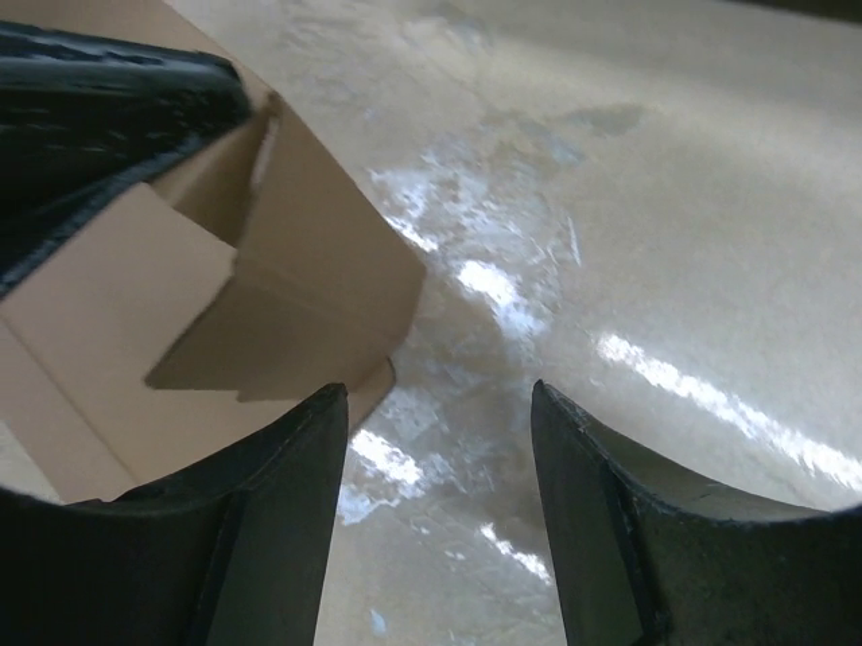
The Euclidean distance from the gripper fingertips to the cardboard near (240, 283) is 6 cm.
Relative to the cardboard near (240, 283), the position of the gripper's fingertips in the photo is lower.
